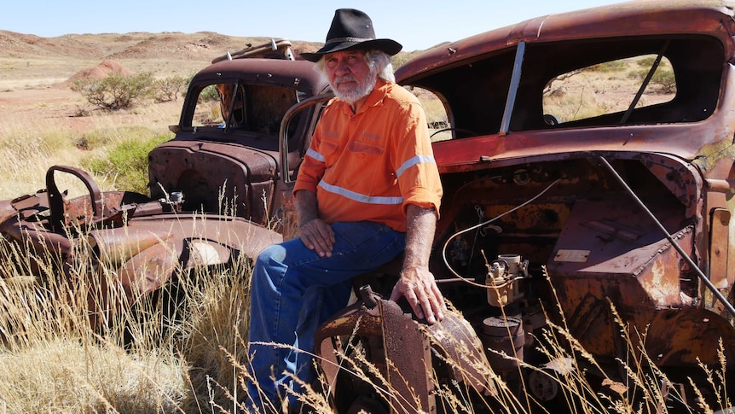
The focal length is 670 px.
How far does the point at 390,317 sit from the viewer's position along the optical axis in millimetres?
2527

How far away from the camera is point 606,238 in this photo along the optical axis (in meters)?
2.81

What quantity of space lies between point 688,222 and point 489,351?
95 cm

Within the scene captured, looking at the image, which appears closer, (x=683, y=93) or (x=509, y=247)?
(x=509, y=247)

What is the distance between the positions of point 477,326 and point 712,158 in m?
1.26

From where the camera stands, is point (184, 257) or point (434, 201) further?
point (184, 257)

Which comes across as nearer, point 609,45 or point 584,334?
point 584,334

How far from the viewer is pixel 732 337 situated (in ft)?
9.17

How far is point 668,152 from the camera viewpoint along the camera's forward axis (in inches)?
110

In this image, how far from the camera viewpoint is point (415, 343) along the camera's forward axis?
2.48 meters

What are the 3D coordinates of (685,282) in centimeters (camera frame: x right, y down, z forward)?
(127, 30, 266)

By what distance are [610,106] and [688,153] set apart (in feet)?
38.6

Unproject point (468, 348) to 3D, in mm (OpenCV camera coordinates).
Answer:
(387, 541, 2561)

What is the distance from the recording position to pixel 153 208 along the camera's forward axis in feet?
17.3

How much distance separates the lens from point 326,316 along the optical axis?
10.9 ft

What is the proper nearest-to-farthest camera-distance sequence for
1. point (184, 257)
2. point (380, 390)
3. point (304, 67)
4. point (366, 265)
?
1. point (380, 390)
2. point (366, 265)
3. point (184, 257)
4. point (304, 67)

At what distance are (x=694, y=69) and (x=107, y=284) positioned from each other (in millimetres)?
4172

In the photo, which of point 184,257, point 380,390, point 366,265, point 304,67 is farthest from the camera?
point 304,67

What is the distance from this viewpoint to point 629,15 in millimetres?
3416

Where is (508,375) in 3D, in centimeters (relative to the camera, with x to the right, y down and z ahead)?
(61, 73, 289)

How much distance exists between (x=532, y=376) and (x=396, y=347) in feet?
3.00

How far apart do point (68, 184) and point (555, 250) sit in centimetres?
808

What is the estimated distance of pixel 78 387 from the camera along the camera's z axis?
10.8 feet
